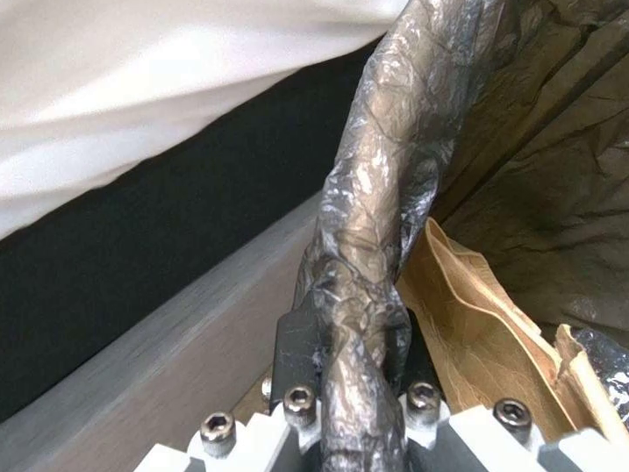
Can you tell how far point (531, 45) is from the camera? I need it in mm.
180 mm

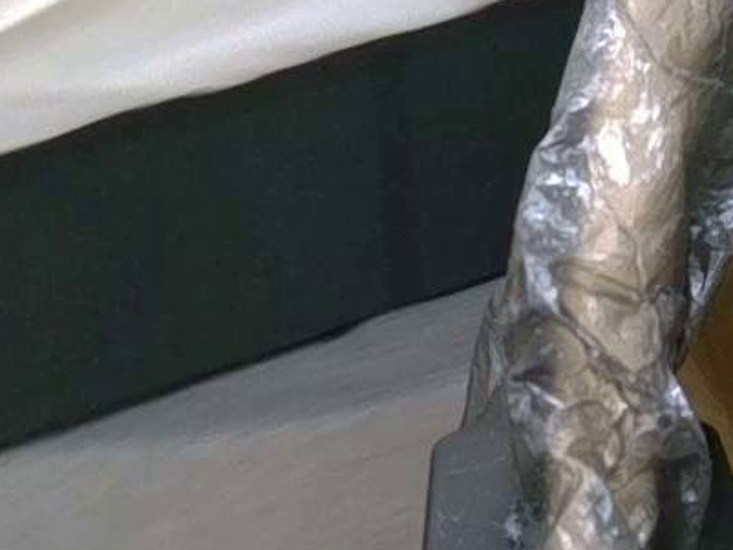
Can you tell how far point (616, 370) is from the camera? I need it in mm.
100 mm

